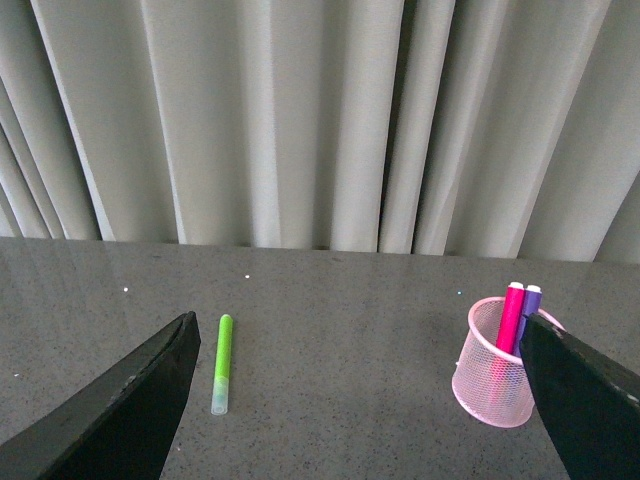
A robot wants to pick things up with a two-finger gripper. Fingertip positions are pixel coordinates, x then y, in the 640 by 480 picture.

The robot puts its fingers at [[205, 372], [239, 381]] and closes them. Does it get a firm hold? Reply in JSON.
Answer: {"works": true}

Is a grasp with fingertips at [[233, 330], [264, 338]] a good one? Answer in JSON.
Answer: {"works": false, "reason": "finger_hits_object"}

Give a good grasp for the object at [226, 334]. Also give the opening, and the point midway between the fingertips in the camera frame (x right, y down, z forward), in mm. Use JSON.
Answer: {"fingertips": [[208, 359], [241, 357]], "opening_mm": 36, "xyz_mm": [-107, 127, 449]}

